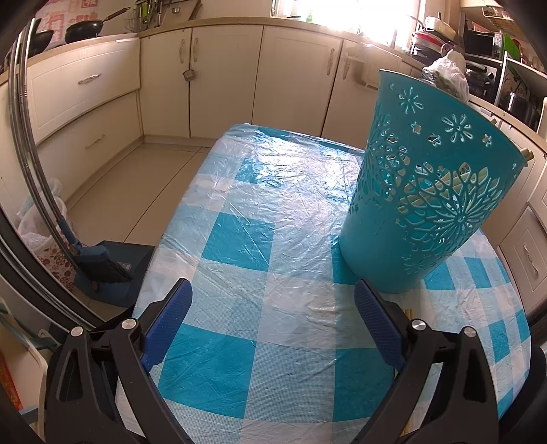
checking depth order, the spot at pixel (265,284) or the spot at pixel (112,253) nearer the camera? That's the spot at pixel (265,284).
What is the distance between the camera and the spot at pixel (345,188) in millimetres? 268 mm.
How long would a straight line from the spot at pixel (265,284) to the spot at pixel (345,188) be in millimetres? ~181 mm
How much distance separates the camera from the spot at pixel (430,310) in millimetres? 147 mm.
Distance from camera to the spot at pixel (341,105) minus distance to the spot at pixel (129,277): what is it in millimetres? It's 466 mm deeper.
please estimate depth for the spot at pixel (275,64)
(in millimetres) Maybe 781 mm.
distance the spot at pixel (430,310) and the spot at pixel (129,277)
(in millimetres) About 557 mm.
